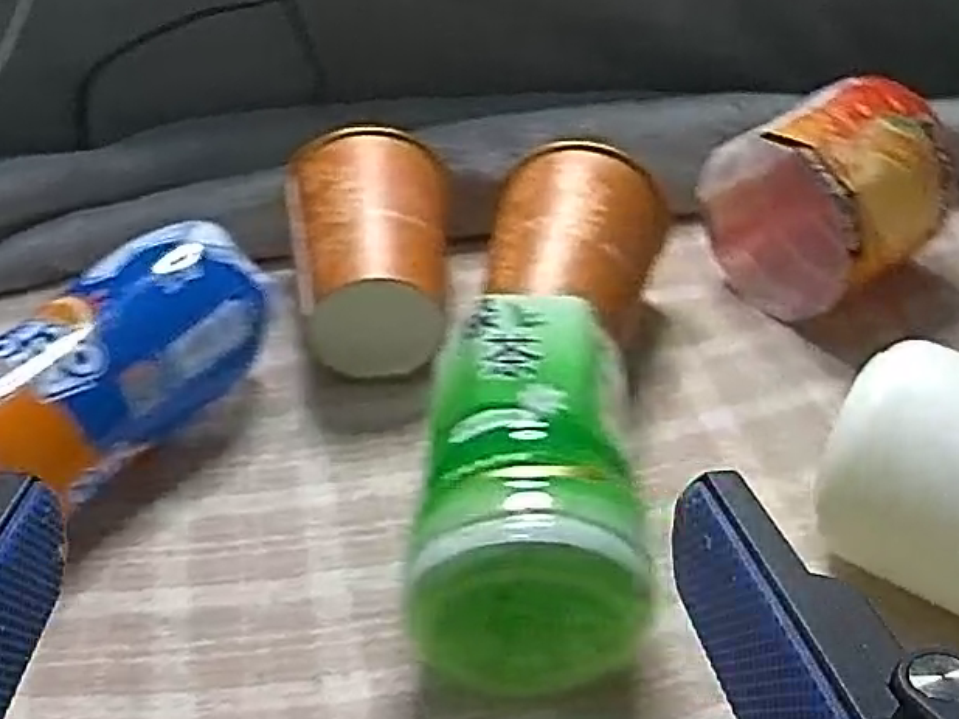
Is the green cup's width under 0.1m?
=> yes
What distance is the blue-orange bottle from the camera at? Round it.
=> 0.31m
